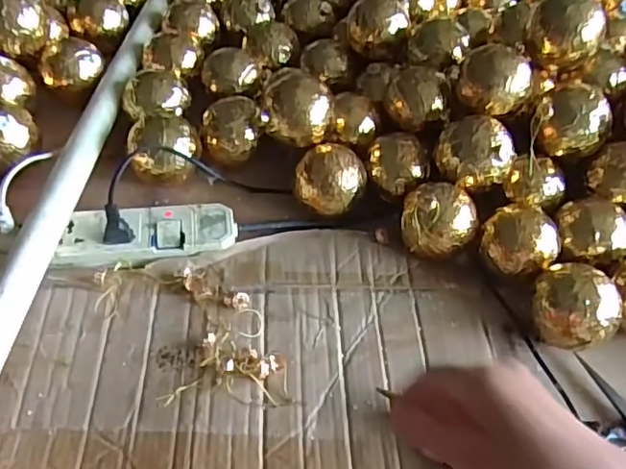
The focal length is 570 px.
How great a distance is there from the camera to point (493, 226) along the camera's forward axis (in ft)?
1.775

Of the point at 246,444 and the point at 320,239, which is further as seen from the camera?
the point at 320,239

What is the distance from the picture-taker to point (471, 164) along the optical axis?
1.798 ft

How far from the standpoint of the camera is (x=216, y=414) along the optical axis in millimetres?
453

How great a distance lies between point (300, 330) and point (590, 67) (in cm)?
42.6

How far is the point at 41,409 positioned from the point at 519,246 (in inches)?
16.74

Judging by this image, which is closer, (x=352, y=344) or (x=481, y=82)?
(x=352, y=344)

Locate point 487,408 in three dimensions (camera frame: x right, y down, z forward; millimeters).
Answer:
(95, 95, 314)

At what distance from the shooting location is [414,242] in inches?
21.32

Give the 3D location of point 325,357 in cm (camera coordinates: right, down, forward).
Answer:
(1.0, 10.6, 49.6)

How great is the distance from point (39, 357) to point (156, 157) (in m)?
0.214

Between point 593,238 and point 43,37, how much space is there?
0.618 meters

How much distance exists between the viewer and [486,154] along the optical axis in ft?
1.773

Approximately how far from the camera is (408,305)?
0.538 meters

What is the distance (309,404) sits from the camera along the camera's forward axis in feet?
1.532

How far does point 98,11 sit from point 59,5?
0.207 feet

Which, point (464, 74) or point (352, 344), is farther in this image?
point (464, 74)

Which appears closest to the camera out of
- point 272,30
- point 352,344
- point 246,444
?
point 246,444

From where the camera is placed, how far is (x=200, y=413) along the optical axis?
1.480 feet

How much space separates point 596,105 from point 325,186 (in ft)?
0.880

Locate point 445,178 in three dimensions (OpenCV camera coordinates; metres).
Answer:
(0.131, -0.056, 0.572)

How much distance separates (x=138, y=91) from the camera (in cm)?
62.3

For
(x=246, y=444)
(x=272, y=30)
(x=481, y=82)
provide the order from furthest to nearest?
(x=272, y=30)
(x=481, y=82)
(x=246, y=444)
